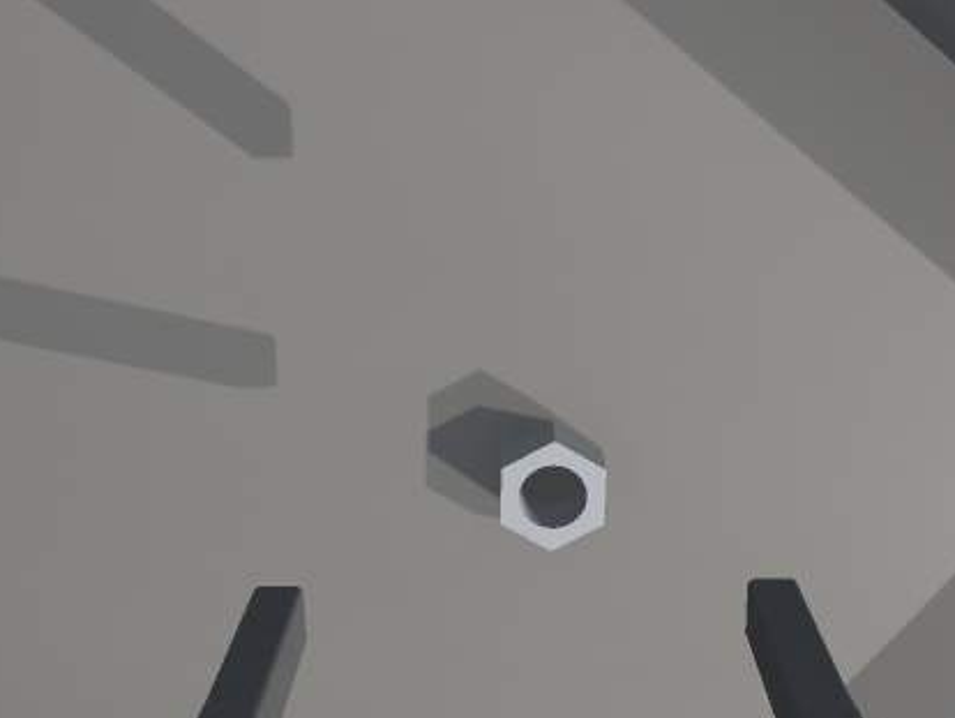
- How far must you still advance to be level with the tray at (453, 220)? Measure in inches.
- Roughly 1.9 inches.
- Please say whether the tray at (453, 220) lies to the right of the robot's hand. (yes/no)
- No
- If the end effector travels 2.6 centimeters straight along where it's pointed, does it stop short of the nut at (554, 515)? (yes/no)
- Yes
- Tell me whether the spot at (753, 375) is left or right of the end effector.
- Hmm, right.
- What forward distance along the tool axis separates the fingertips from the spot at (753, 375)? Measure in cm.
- Around 4.8 centimeters forward.
